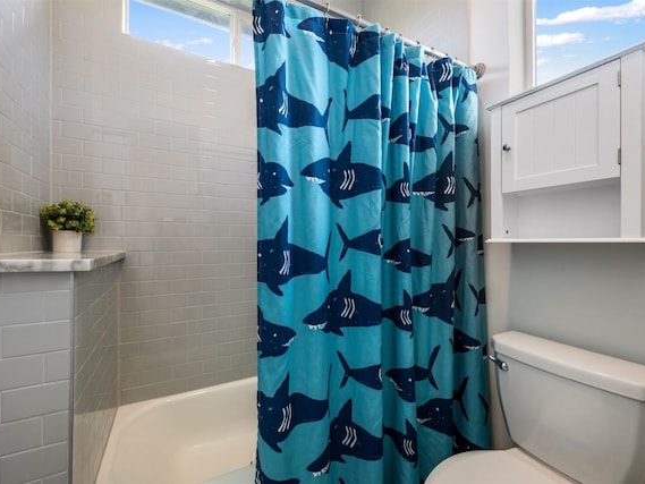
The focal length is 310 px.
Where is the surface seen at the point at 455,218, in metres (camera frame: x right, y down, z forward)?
(0.56, -0.10, 1.31)

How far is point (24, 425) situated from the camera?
671 mm

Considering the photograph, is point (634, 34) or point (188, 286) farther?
point (188, 286)

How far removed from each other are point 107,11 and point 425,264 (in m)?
1.90

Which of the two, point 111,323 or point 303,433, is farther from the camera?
point 111,323

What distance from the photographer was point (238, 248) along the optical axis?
182cm

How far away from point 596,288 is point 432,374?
621 millimetres

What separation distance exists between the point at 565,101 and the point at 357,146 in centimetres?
68

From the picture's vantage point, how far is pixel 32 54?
3.81ft

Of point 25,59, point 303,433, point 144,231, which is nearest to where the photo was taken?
point 303,433

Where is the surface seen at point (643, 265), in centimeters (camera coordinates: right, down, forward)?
(96, 7, 95)

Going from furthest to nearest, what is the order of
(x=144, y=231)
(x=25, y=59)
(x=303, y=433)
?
(x=144, y=231), (x=25, y=59), (x=303, y=433)

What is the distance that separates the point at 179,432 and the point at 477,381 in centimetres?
148

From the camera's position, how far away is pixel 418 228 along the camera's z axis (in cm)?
121

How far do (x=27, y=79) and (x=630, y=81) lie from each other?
1.99 metres

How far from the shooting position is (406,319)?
3.53ft

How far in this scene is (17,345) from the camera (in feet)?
2.17

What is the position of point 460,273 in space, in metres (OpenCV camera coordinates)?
(0.59, 0.14, 1.32)

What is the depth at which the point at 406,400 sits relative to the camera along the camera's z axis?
42.2 inches

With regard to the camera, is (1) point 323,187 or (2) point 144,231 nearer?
(1) point 323,187

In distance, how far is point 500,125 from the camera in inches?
47.2

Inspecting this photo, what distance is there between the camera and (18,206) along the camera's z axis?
3.47ft

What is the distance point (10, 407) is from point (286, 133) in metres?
0.94
